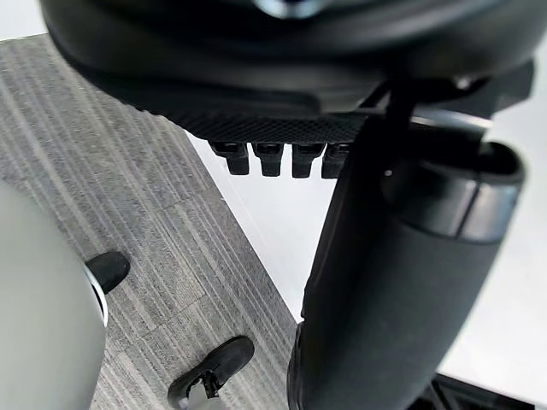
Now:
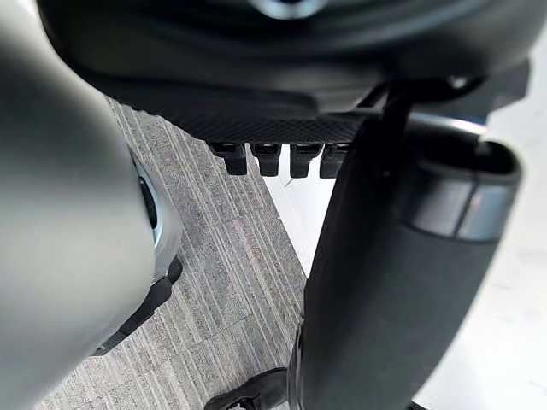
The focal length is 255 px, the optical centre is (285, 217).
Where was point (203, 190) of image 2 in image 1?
[138, 176]
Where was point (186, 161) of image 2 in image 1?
[115, 146]
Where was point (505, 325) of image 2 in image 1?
hidden
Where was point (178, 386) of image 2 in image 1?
[137, 374]
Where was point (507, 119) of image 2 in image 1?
hidden
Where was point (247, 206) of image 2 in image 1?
[188, 190]
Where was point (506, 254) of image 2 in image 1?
hidden
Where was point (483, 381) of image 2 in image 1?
hidden
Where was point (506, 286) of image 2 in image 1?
hidden
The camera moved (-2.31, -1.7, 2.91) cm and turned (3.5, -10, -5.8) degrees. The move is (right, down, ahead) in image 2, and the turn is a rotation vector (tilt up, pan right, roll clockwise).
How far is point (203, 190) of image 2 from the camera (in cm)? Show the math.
In image 1: (138, 176)
Lens distortion: small
With the camera's turn undone = (138, 176) rotated by (-3.5, 10, 5.8) degrees = (197, 183)
Disparity in y = 183 - 190 = -7 px, too small to triangulate
Estimated depth ~ 57.2 cm
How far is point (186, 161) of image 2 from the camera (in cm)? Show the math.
In image 1: (115, 146)
Lens distortion: small
With the camera's turn undone = (115, 146) rotated by (-3.5, 10, 5.8) degrees = (181, 155)
Disparity in y = 155 - 161 = -6 px, too small to triangulate
Estimated depth ~ 57.1 cm
